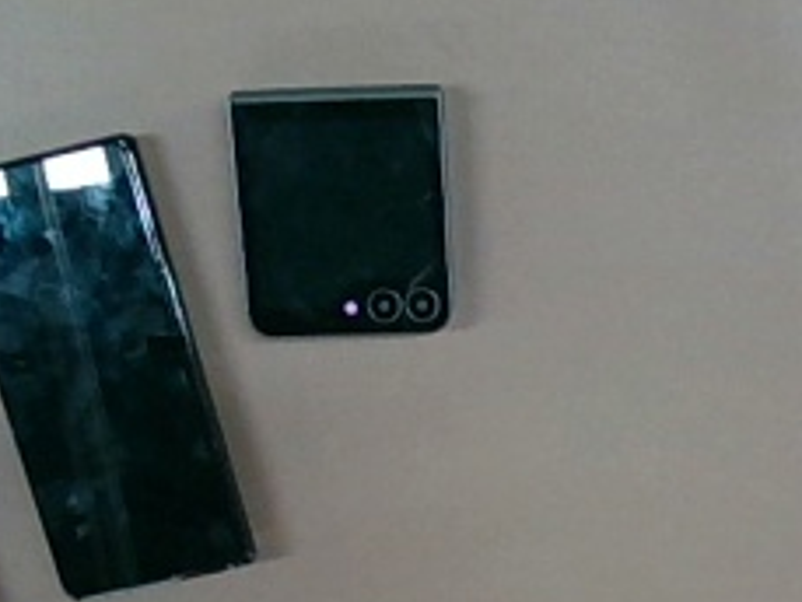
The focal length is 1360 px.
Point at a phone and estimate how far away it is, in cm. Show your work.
Pixel: (61, 246)
Edge pixels: (32, 159), (157, 578)
Size in pixels = √((157 − 32)² + (578 − 159)²) = 437 px
Physical size ≈ 15.3 cm
Distance = focal length × physical size ÷ size in pixels = 1360 × 15.3 ÷ 437 = 47.6 cm
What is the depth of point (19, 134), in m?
0.468
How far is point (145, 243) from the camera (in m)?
0.470
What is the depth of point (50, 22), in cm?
45.9
